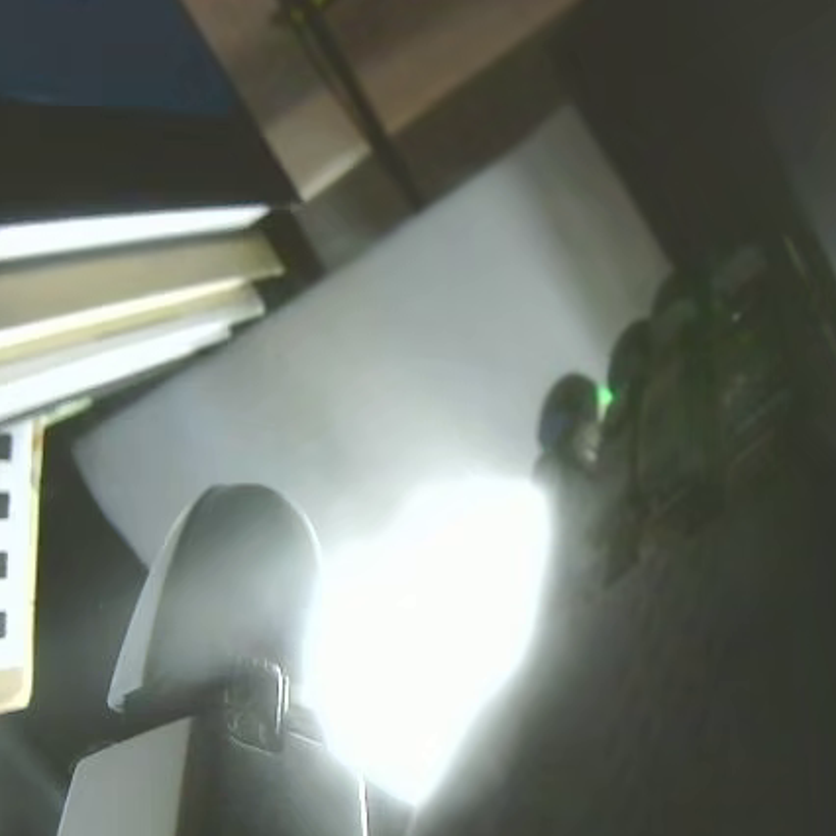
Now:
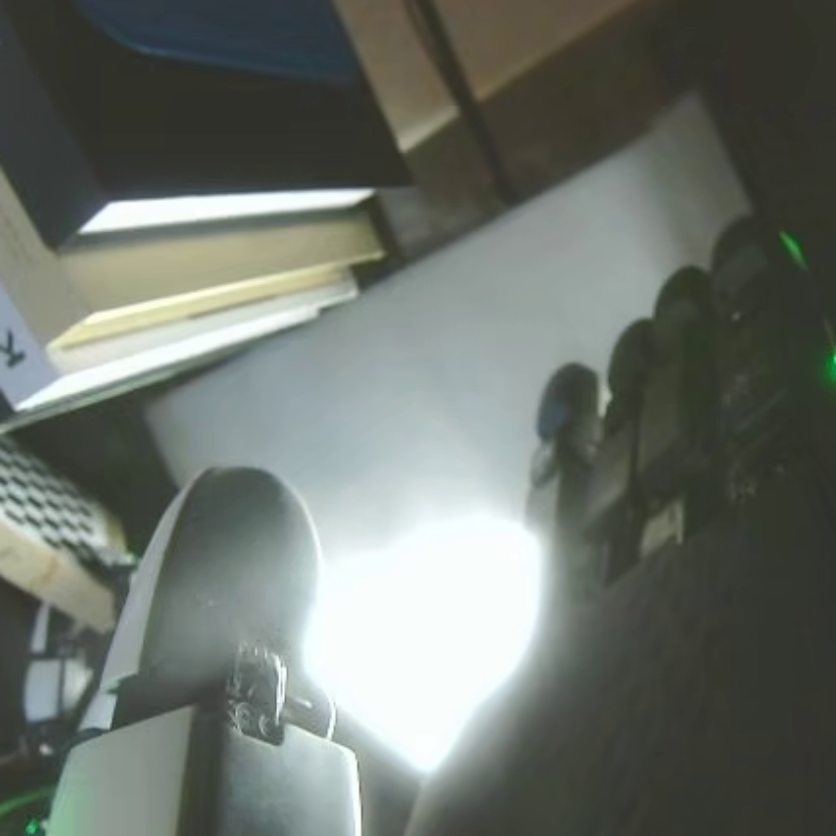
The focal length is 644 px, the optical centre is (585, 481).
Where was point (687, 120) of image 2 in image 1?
[563, 130]
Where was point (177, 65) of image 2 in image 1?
[60, 105]
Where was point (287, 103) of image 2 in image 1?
[170, 133]
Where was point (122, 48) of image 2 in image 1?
[6, 93]
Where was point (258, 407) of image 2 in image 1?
[185, 433]
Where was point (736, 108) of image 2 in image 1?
[611, 113]
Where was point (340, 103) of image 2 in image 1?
[224, 130]
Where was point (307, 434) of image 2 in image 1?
[236, 455]
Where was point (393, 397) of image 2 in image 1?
[316, 410]
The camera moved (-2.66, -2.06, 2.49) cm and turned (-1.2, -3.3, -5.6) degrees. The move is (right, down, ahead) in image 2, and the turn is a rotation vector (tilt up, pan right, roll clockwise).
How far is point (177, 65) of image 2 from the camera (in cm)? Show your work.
In image 1: (60, 105)
Lens distortion: too large to triangulate
Depth by eye: about 19.7 cm
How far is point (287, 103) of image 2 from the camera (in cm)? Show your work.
In image 1: (170, 133)
Lens distortion: small
Corrected for the turn = (170, 133) rotated by (1.2, 3.3, 5.6) degrees = (251, 91)
Parallax in x = 251 - 287 = -36 px
Pixels from centre = 251 - 585 = -334 px
Depth = (focal length * move right - pixels from centre * move ahead) / parallax = (644 * (-2.66) - (-334) * 2.49) / (-36) = (-1713.04 - (-831.66)) / (-36) = -881.38 / (-36) = 24.5 cm
